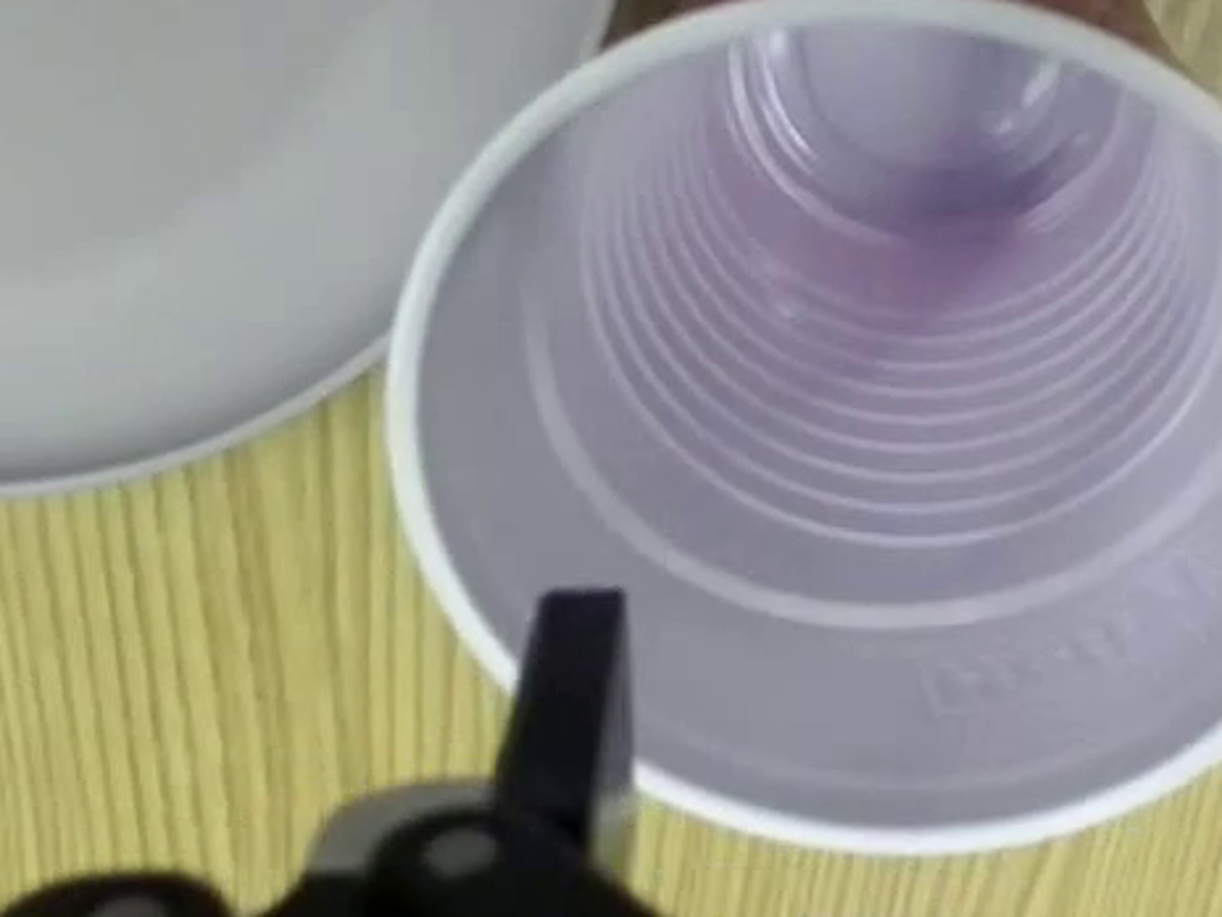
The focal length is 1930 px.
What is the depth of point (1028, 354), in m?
0.242
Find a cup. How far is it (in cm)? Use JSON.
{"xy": [883, 372], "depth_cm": 24.2}
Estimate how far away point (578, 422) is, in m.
0.200
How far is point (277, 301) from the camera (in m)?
0.304
